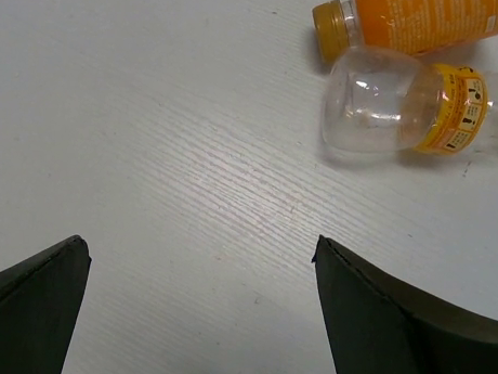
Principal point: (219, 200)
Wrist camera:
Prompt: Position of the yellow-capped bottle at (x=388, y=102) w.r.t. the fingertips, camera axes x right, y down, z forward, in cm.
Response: 10.6, -7.4, 10.0

